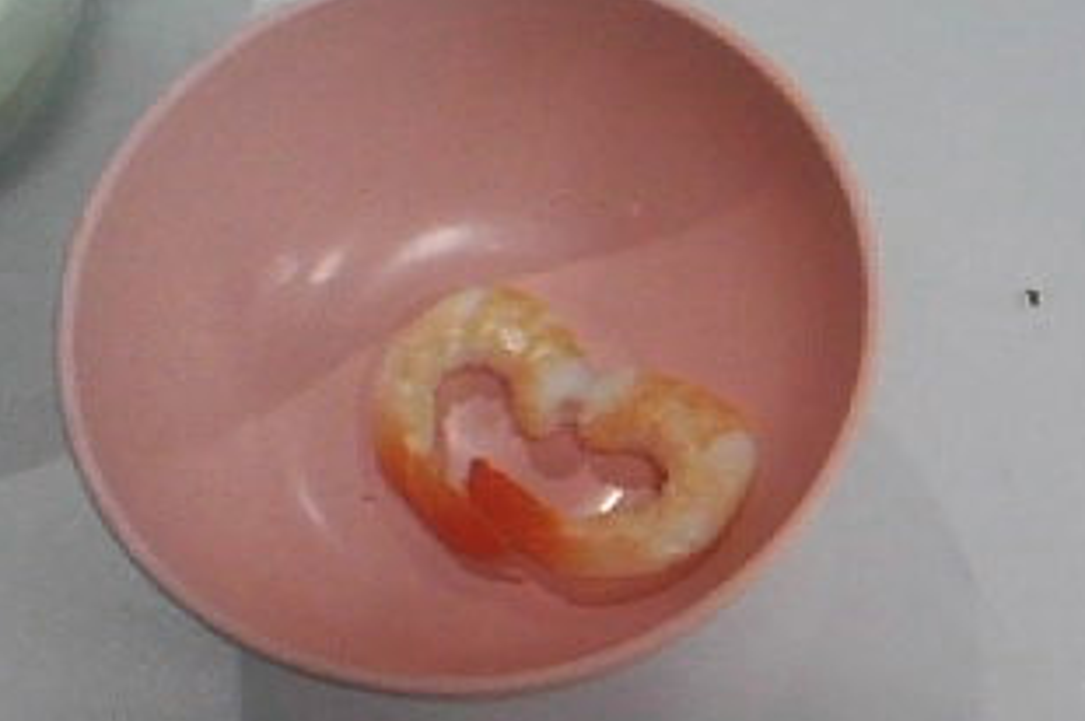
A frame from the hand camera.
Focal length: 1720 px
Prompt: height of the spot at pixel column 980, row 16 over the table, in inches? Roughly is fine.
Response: 0 in

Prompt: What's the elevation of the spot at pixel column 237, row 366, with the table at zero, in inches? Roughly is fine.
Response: 1 in

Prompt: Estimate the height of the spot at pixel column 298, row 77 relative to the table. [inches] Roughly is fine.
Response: 2 in

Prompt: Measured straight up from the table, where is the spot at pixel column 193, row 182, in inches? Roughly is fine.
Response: 2 in

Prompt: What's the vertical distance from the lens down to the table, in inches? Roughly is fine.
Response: 12 in

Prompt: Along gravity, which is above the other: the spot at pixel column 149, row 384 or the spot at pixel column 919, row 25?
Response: the spot at pixel column 149, row 384

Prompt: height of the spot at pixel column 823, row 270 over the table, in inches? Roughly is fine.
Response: 2 in

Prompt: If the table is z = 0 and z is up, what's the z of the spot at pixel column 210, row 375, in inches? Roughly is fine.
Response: 1 in

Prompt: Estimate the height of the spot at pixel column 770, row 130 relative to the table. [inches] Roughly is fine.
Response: 2 in

